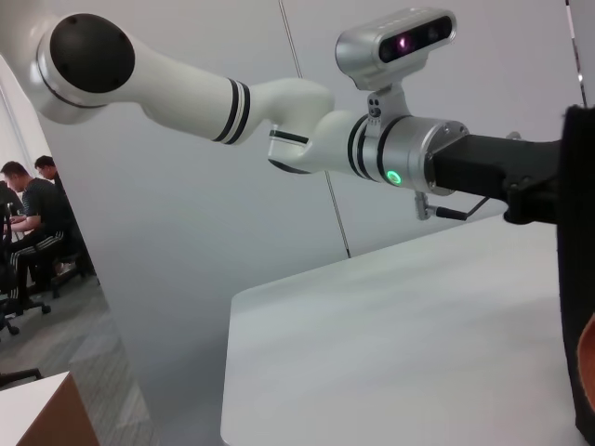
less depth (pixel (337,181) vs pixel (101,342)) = pixel (337,181)
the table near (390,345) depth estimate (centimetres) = 54
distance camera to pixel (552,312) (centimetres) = 52
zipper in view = NO
